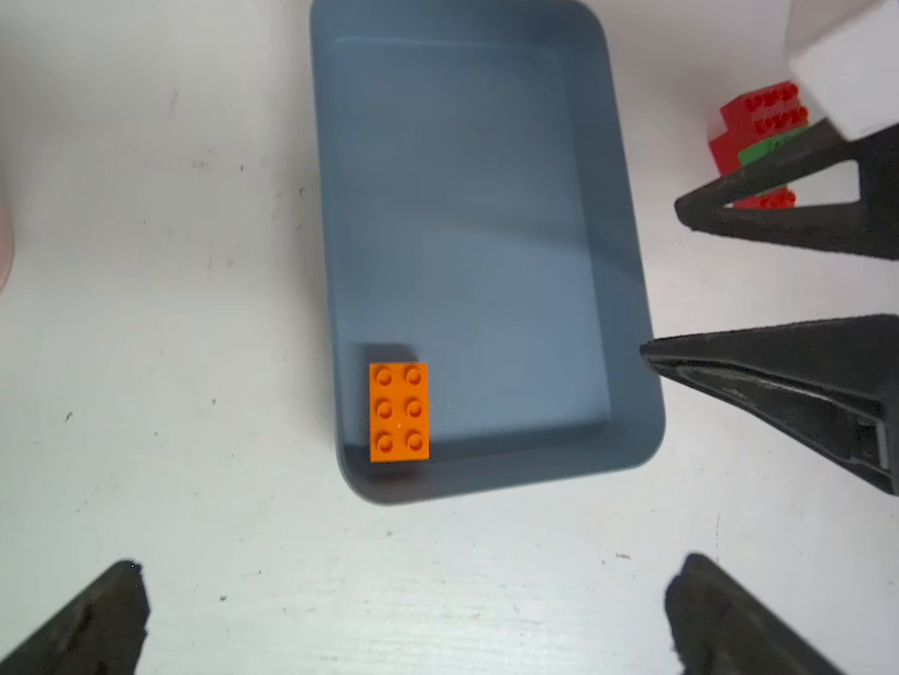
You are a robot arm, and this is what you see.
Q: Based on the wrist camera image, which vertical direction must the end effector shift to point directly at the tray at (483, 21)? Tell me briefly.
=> Nudge it up.
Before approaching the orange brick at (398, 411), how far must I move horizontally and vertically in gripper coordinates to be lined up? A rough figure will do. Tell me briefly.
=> Move the gripper 0.01 m left and 0.10 m down.
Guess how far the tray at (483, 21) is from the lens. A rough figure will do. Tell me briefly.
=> 0.34 m from the camera.
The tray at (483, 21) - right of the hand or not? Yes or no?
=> yes
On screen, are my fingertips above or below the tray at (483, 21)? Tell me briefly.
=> In the picture, the fingertips are below the tray at (483, 21).
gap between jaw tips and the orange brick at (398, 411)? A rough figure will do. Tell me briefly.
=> Estimated at 0.19 m.
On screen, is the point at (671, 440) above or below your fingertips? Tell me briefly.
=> The point at (671, 440) appears above the fingertips in the picture.
